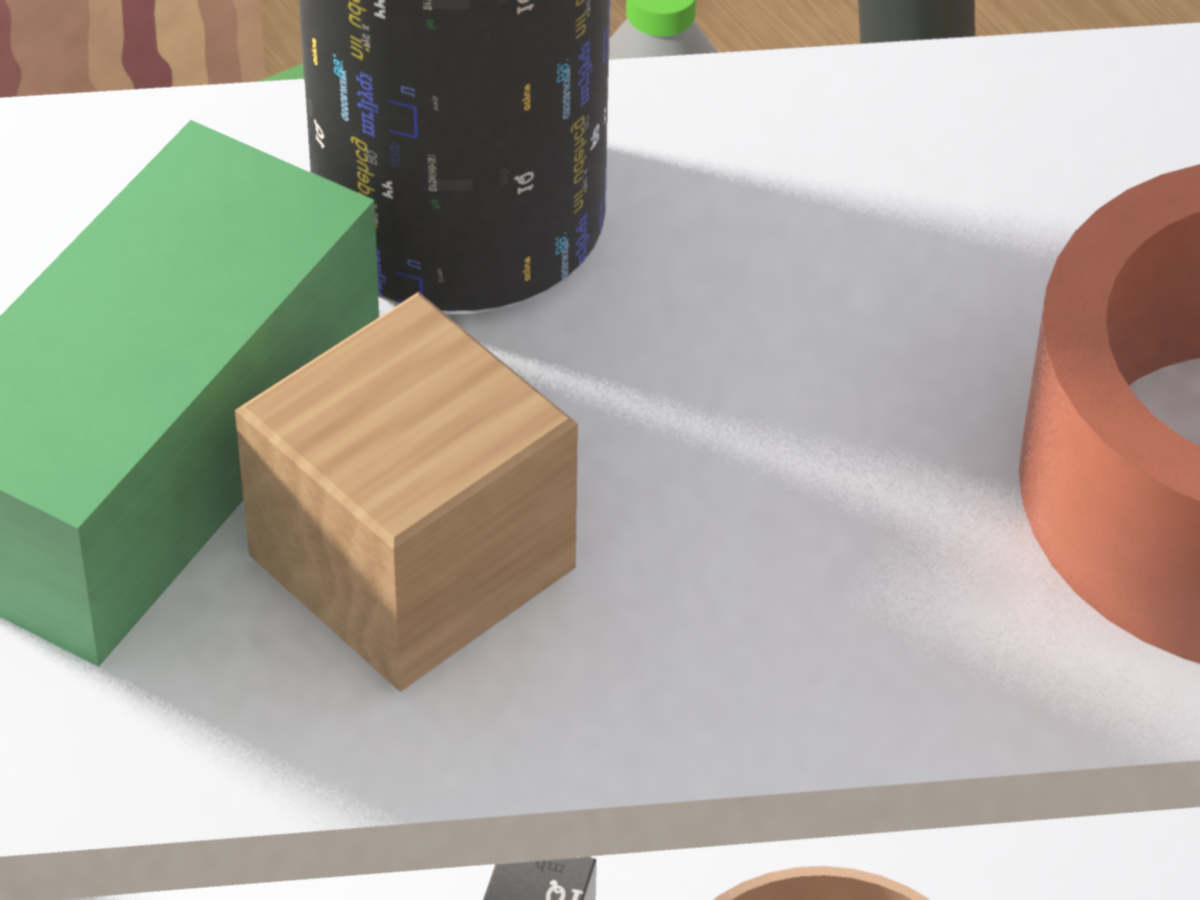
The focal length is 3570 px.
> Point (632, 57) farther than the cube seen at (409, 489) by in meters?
0.8
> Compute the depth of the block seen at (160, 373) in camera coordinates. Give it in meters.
0.7
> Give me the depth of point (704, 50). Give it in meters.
1.5
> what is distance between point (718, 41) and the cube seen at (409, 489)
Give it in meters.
2.3
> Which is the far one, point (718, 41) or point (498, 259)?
point (718, 41)
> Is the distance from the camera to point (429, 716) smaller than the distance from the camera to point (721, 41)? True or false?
True.
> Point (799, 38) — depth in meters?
3.0
